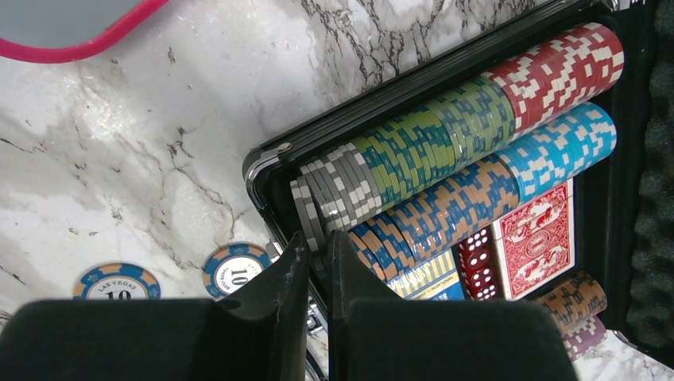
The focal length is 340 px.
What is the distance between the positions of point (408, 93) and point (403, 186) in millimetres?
42

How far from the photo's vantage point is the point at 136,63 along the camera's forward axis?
14.5 centimetres

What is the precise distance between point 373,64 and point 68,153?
0.488 feet

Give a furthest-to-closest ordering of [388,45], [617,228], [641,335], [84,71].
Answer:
[641,335], [617,228], [388,45], [84,71]

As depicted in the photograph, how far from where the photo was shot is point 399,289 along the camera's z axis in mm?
210

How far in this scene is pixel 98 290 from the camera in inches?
7.03

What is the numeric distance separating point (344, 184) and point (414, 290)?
0.102 m

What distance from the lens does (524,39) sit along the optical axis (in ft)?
0.545

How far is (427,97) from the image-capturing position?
0.535 ft

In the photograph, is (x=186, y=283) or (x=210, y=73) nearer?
(x=210, y=73)

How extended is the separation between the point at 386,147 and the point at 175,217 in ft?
0.372

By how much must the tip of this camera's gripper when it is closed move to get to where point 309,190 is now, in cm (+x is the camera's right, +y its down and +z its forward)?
(-0.6, -2.1, 0.0)

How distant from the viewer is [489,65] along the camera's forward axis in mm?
166

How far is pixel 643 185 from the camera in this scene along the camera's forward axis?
8.72 inches

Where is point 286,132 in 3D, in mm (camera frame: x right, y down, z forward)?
(-25, -29, 164)

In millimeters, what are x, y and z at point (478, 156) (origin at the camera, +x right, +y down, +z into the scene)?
(68, -19, 168)

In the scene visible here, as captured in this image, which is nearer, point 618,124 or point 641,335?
point 618,124

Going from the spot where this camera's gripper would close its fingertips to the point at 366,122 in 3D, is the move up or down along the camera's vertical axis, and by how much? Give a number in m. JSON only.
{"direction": "up", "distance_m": 0.051}

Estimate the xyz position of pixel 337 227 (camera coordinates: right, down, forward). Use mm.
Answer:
(-1, 15, 154)

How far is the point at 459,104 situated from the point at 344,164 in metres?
0.060

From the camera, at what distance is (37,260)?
0.164 metres

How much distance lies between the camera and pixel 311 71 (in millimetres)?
170

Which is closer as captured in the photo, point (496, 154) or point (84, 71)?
point (84, 71)

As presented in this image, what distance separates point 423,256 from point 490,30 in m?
0.121

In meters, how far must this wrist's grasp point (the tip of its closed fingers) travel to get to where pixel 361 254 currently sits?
0.030

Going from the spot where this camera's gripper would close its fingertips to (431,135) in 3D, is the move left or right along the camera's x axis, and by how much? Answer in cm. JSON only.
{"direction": "right", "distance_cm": 4.8}

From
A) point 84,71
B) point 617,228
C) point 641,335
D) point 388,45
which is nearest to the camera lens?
point 84,71
